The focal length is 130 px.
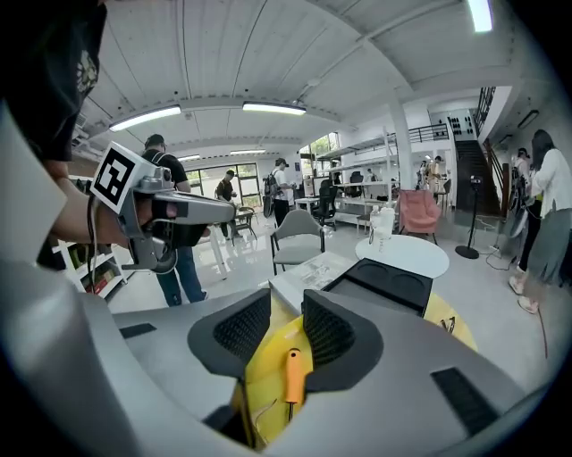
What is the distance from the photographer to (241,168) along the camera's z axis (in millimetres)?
5476

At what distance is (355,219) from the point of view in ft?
10.122

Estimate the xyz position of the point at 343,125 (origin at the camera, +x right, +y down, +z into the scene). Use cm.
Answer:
(154.2, -272.7, 311.4)

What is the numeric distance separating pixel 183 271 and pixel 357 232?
2649 millimetres

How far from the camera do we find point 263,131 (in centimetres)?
361.5

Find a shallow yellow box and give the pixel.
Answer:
(261, 370)

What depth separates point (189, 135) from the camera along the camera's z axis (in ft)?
9.150

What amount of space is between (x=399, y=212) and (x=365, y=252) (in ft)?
8.576

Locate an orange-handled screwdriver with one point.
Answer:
(292, 376)

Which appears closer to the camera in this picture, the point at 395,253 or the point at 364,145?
the point at 395,253

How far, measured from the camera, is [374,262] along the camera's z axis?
328 millimetres

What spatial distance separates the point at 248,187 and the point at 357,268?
600.5 centimetres

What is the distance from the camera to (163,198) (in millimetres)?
120

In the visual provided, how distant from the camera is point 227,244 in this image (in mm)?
3152

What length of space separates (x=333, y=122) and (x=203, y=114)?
3210mm

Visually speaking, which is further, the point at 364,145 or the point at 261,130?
the point at 261,130

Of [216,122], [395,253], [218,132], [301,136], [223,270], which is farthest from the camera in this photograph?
[301,136]

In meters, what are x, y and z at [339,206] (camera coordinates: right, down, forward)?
(1.659, -0.560, 4.211)

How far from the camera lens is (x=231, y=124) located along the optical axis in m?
2.847
